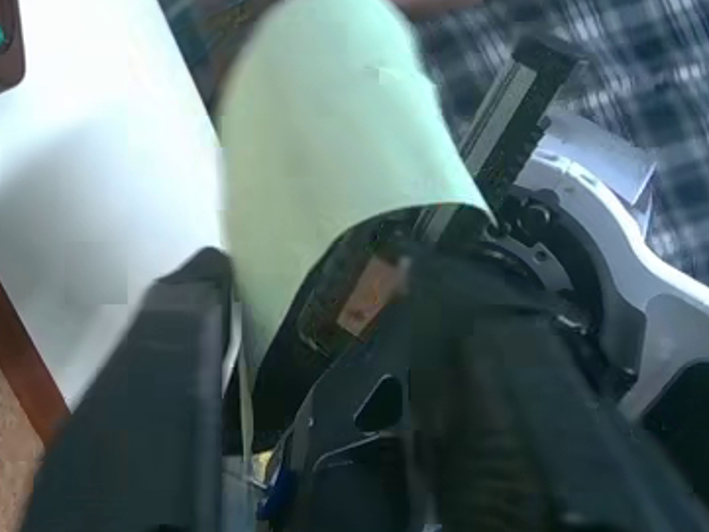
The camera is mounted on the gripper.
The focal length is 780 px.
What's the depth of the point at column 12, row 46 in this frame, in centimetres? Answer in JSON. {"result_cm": 28}
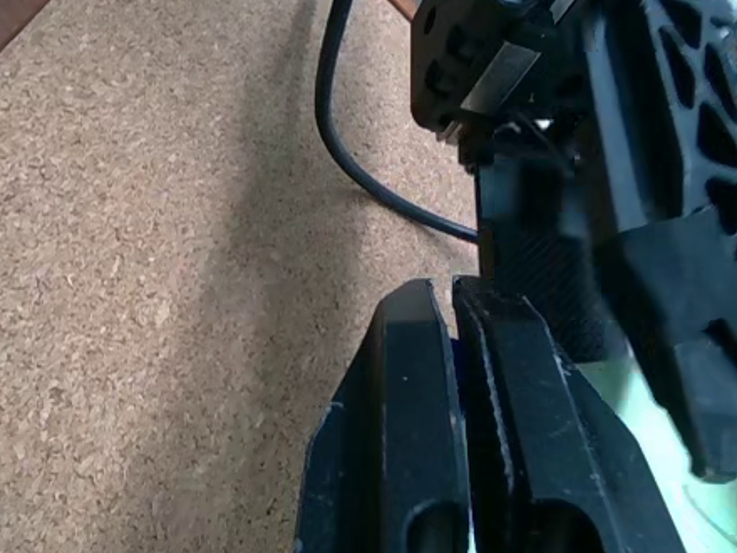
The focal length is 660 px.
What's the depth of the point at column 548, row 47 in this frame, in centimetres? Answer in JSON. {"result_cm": 11}
